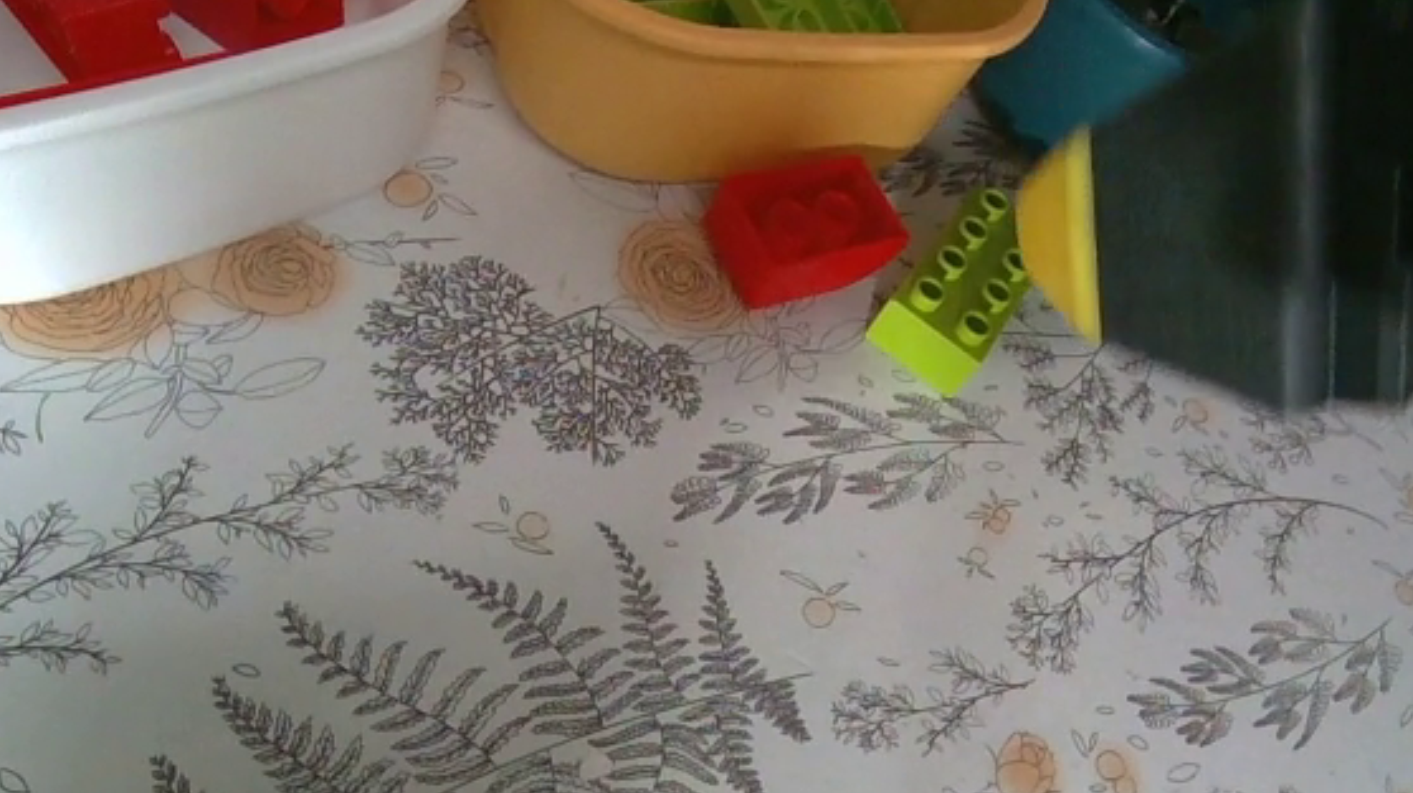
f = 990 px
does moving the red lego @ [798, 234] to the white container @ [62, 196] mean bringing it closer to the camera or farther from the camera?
closer
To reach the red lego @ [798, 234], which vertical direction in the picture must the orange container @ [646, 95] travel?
down
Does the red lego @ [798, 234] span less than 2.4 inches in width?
yep
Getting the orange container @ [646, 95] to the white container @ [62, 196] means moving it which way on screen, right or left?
left
